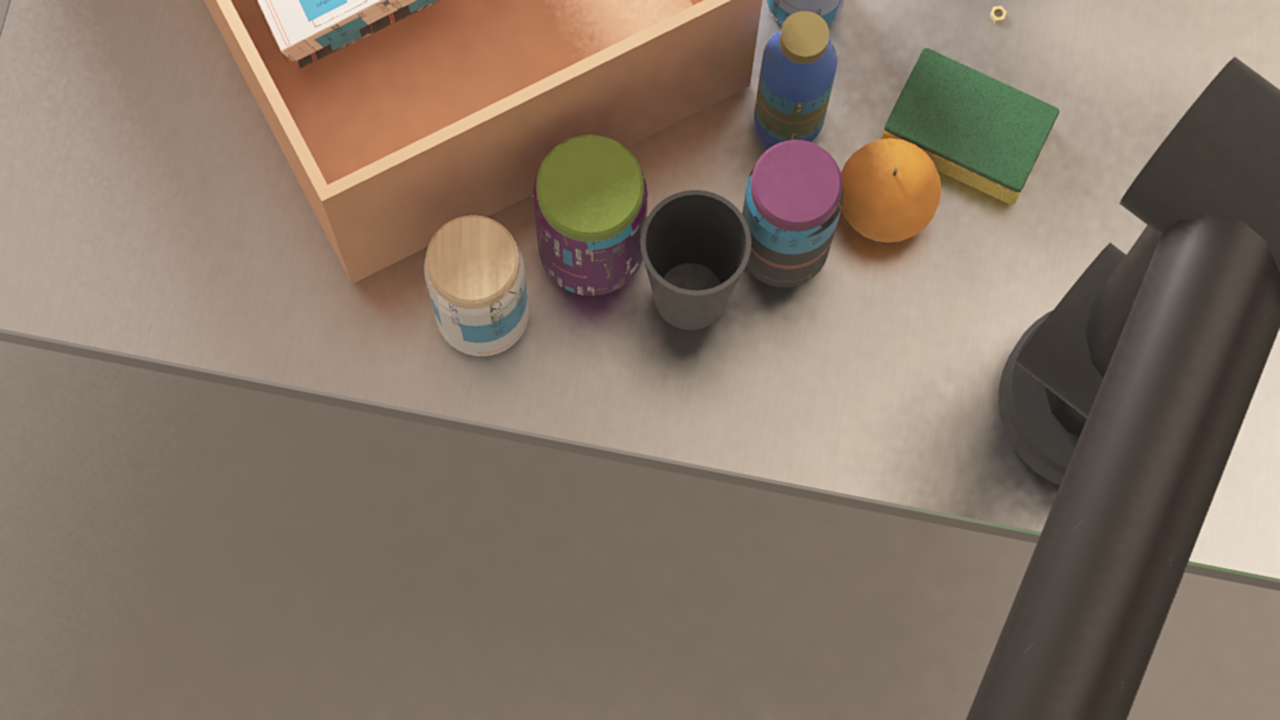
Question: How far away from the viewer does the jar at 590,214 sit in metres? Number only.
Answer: 1.48

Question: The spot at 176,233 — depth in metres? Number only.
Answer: 1.61

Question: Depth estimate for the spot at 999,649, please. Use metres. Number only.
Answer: 1.17

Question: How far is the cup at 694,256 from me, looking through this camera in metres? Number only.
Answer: 1.59

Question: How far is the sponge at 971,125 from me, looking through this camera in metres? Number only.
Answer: 1.60

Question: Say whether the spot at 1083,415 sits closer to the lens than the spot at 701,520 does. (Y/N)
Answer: Y

